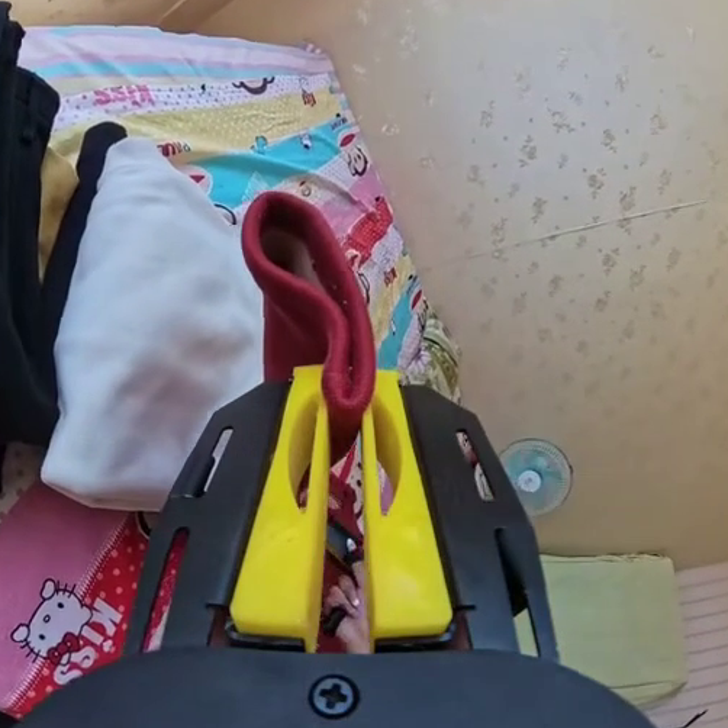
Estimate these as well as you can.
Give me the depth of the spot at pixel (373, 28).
Roughly 124.0cm.
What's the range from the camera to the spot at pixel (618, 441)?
The spot at pixel (618, 441) sits about 189.8cm away.
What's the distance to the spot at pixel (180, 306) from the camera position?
Roughly 33.8cm.
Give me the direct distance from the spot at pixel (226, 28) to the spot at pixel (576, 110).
Close to 144.0cm.
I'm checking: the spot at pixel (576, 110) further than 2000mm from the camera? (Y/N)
N
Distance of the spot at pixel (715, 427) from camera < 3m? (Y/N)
Y
